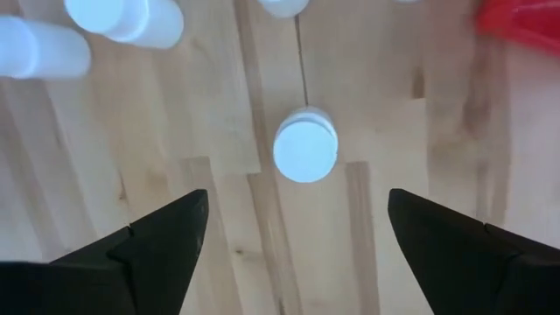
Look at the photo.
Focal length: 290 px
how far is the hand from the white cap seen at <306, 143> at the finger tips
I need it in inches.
~2.2 in
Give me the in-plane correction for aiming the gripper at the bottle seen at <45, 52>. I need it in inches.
Left by 6.8 in, then up by 2.1 in
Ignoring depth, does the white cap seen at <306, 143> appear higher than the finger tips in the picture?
Yes
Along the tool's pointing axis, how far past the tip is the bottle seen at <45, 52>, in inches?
~4.4 in
